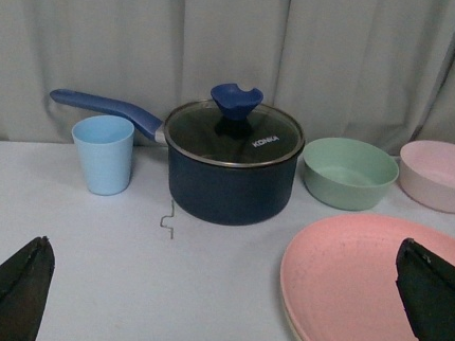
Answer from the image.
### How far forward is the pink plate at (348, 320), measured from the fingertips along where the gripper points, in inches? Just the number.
7

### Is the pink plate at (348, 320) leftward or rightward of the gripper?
right

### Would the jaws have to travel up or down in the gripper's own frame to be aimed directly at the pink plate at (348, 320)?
down

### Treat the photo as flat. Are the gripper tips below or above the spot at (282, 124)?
below

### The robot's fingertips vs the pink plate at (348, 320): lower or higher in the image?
higher

